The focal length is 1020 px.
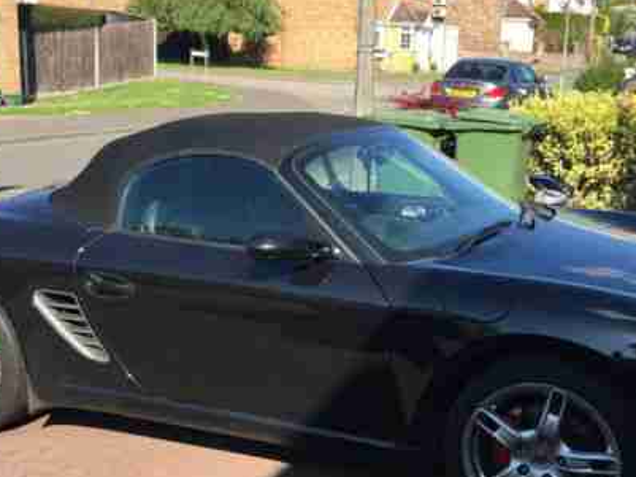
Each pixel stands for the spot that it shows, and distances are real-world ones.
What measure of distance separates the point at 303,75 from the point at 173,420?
45142 millimetres

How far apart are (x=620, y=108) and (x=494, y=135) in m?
1.56

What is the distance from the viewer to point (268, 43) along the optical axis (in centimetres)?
5564

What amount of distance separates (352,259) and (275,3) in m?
51.3

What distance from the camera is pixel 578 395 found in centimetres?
340

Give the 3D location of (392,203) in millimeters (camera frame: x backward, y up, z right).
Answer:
(-4389, 148, 319)

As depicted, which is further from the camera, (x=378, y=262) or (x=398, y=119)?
(x=398, y=119)

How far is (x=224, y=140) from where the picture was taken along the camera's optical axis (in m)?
4.30

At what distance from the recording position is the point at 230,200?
417cm

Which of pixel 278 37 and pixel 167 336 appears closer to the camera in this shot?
pixel 167 336

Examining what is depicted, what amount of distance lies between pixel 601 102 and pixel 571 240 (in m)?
5.77

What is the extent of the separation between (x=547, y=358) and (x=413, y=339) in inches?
19.3

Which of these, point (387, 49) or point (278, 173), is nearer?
point (278, 173)

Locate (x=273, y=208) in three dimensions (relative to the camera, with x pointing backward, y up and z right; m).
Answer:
(-4.06, 0.12, -0.17)

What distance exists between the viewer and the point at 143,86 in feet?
116

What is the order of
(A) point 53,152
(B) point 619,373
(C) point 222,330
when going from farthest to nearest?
(A) point 53,152 → (C) point 222,330 → (B) point 619,373

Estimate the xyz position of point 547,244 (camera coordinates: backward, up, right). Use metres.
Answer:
(-4.13, -0.03, 0.93)

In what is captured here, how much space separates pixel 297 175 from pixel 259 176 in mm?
160

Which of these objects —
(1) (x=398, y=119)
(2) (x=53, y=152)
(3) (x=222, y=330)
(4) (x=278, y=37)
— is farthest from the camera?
(4) (x=278, y=37)

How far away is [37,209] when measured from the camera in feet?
15.3

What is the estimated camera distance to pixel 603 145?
9580mm

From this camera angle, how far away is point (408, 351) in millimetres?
3683

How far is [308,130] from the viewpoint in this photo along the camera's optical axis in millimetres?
4406
